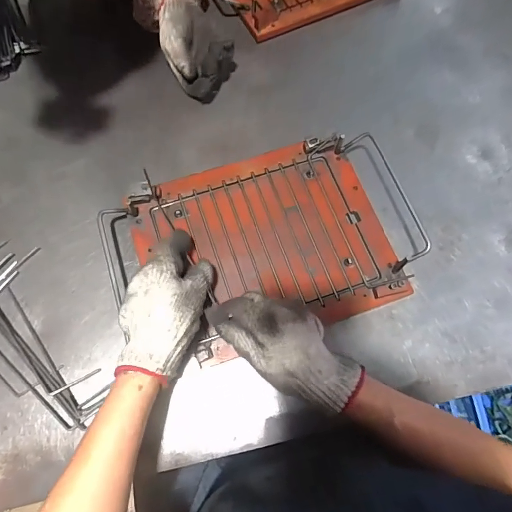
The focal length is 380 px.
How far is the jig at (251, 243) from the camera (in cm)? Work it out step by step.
Endpoints: (138, 261), (366, 195)
True size ≈ 29.6 cm
Size in pixels = √((366 - 138)² + (261 - 195)²) = 237 px
Depth = focal length · true size / size in pixels = 380 · 29.6 / 237 = 47.5 cm
